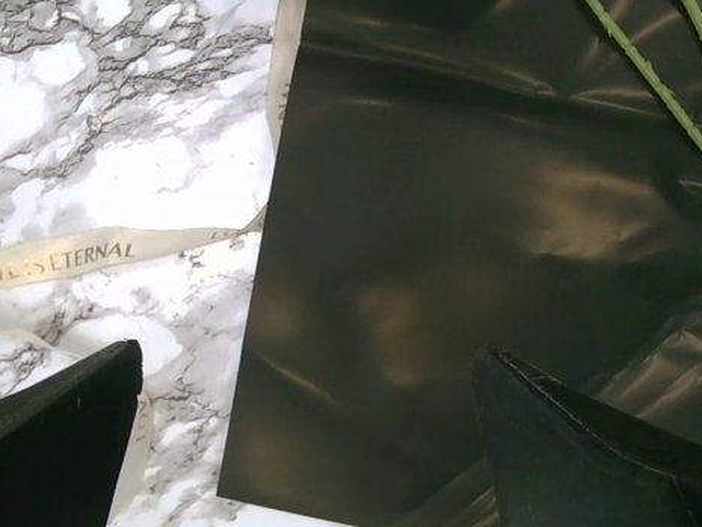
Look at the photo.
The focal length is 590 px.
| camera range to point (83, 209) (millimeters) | 342 |
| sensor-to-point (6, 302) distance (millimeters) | 349 |
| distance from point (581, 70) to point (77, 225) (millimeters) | 295 |
